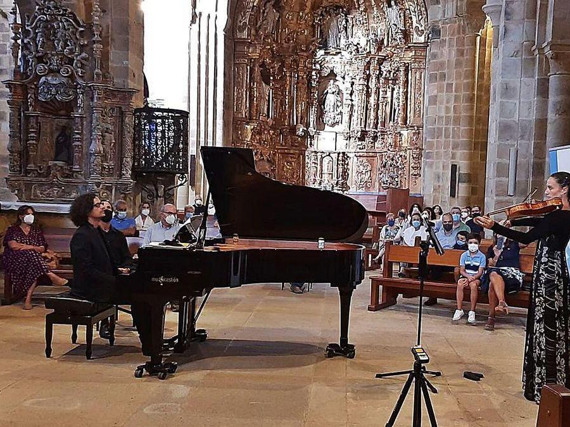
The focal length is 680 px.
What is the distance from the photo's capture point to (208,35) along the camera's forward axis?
65.7 ft

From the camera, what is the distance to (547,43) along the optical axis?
36.8 feet

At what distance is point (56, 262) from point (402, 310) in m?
4.34

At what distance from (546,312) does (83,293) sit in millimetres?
3716

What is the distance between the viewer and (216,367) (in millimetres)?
5677

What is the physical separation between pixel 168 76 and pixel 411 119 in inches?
305

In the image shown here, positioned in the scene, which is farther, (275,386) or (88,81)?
(88,81)

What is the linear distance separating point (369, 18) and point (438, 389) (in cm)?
1934

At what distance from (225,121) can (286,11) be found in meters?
4.61

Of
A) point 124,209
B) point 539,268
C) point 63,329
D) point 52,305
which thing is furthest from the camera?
point 124,209

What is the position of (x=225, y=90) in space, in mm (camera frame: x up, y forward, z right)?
(3972, 22048, -1897)

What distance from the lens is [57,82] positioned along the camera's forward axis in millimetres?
11727

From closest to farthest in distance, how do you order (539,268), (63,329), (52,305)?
(539,268)
(52,305)
(63,329)

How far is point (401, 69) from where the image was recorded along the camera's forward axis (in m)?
21.9

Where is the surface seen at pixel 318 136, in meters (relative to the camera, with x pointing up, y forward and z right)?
(2.64, 23.44, 1.15)

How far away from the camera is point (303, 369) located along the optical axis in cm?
569

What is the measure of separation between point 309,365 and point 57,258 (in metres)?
4.12

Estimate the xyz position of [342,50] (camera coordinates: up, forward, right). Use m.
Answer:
(5.57, 23.24, 1.98)

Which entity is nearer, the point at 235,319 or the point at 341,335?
the point at 341,335

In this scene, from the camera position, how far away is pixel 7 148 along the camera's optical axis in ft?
42.1

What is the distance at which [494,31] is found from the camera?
523 inches

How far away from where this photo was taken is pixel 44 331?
6.87m
